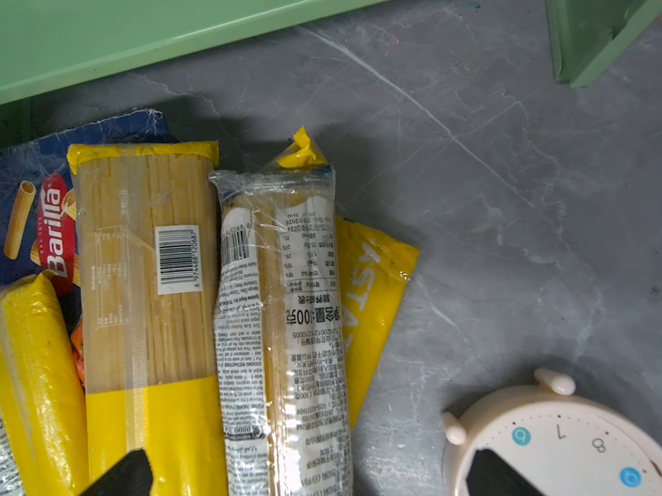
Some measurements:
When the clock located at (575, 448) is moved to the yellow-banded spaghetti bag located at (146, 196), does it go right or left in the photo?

left

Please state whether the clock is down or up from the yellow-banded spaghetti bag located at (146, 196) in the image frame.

down

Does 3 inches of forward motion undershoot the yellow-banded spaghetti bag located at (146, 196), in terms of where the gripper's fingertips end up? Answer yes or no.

yes

